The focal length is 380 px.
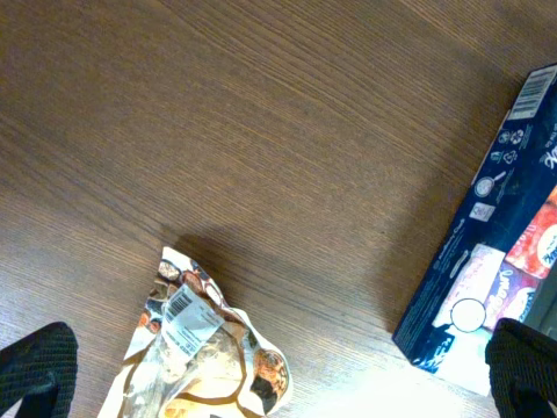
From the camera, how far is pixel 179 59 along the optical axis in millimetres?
293

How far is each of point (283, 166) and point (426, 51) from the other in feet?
0.508

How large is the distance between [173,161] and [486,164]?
266 mm

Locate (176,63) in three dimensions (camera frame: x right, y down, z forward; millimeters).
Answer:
(-77, -112, 293)

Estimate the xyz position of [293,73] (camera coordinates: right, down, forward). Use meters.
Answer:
(0.012, -0.109, 0.302)

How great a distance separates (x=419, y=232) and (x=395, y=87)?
0.128 m

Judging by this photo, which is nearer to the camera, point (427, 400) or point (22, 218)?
point (22, 218)

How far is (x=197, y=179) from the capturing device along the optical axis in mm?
306

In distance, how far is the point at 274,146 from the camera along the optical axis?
1.012ft

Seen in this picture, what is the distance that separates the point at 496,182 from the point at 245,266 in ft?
0.717

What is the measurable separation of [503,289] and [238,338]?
0.670 feet

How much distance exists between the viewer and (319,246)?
1.059 ft

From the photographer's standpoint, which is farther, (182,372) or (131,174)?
(131,174)

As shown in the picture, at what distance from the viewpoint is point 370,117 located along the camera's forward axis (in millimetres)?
313

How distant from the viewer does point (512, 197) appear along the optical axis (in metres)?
0.278

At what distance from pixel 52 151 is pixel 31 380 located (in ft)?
0.852

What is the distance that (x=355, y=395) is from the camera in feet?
1.130

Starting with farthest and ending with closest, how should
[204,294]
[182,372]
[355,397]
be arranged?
[355,397] > [204,294] > [182,372]

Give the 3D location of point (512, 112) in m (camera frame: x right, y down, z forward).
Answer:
(0.204, -0.085, 0.315)

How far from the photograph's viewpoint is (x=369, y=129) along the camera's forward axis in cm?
31.4

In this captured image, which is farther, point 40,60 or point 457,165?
point 457,165

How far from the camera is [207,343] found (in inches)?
10.83

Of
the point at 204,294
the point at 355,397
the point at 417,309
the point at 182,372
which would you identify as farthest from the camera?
the point at 355,397
